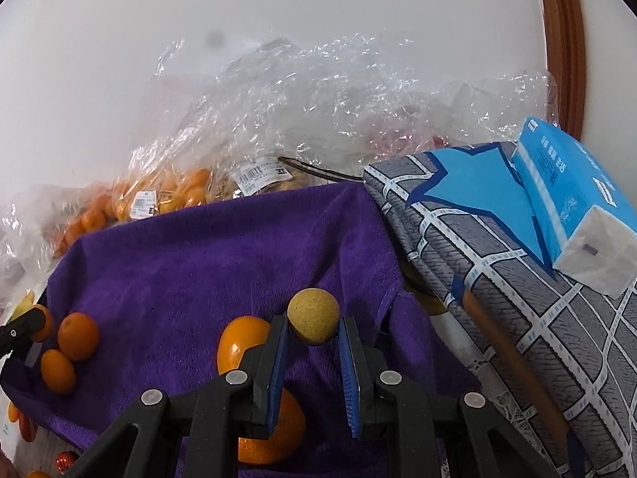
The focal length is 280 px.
Moving the small round tan fruit at pixel <314, 312> horizontally to reach the towel at pixel <161, 285>: right or left?
Answer: left
Would you say the small round tan fruit at pixel <314, 312> is narrower than 10 mm? (yes/no)
Answer: no
What is the depth of the small round tan fruit at pixel <314, 312> relative to the towel at pixel <161, 285>, as seen from the camera: closer or farther?
Answer: closer
